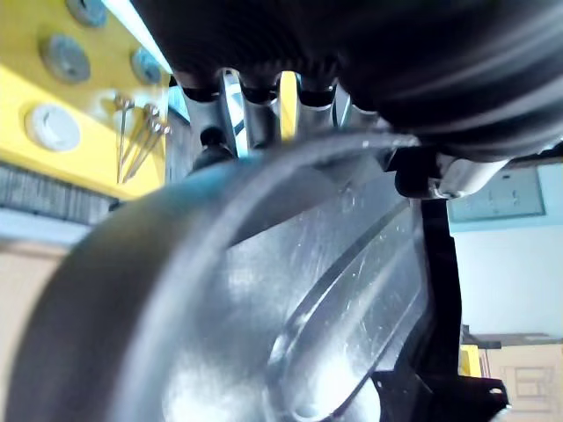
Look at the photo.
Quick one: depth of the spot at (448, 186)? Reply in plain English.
I'd estimate 100 mm.

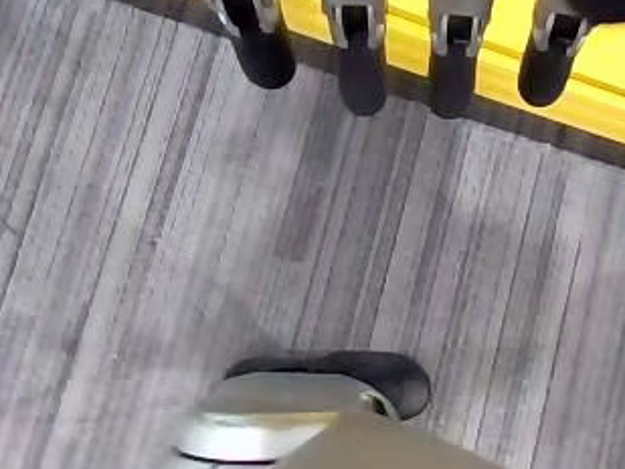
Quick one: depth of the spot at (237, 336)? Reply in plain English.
I'd estimate 597 mm.

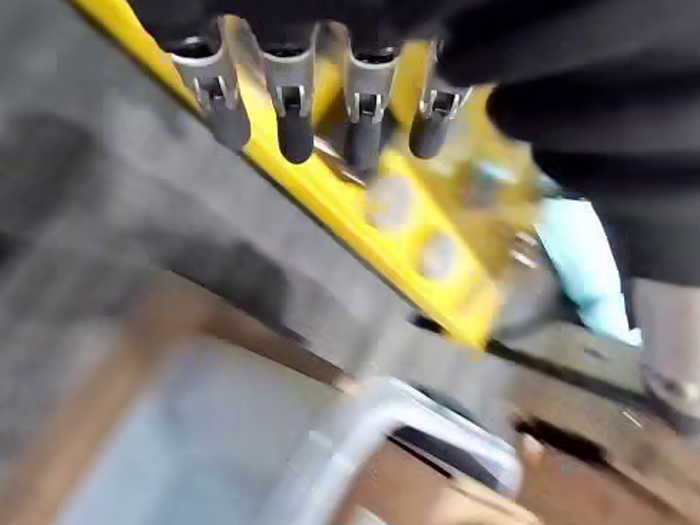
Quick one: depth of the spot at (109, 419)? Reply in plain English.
I'd estimate 605 mm.

